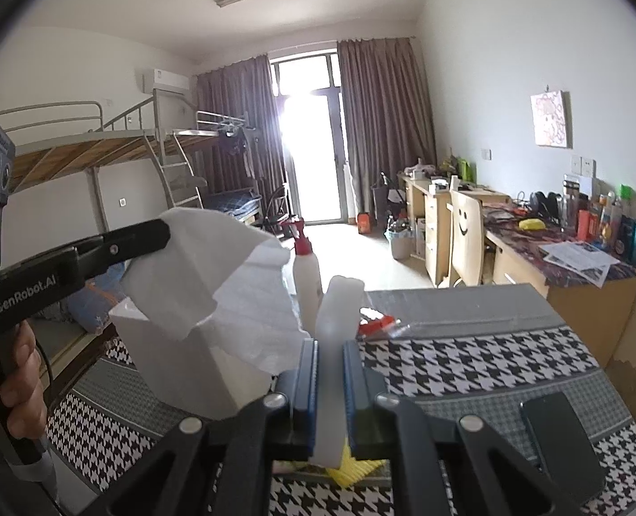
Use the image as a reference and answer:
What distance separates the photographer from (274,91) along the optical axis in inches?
134.06

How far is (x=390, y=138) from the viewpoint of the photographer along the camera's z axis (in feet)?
10.885

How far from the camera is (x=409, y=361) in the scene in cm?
35.4

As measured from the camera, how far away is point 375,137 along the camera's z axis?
3338 millimetres

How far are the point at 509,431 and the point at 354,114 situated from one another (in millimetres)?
3732

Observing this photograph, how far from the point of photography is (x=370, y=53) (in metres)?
2.918

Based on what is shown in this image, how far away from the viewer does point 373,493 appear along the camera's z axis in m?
0.184

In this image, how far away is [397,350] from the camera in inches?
14.97

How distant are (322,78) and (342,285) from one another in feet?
13.348

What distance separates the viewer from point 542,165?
3.477ft

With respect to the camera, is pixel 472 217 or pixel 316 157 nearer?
pixel 472 217

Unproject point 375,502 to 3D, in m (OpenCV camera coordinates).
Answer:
(0.051, 0.225, 0.174)

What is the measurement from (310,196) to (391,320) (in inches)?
144.45

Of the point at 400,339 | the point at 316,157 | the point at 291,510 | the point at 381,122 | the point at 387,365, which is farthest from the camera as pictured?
the point at 316,157

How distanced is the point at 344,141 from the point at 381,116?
62.3cm

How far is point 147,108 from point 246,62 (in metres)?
1.575

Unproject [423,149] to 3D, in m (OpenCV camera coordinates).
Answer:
(1.378, -1.472, 3.273)

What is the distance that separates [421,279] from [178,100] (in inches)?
152.49

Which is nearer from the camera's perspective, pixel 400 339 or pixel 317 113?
pixel 400 339

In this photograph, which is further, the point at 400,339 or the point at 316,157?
the point at 316,157

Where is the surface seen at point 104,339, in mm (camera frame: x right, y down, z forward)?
(-1441, 505, 1366)

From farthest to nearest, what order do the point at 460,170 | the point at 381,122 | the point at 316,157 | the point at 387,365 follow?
the point at 316,157 > the point at 381,122 > the point at 460,170 > the point at 387,365

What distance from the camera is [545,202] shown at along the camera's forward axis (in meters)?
0.880
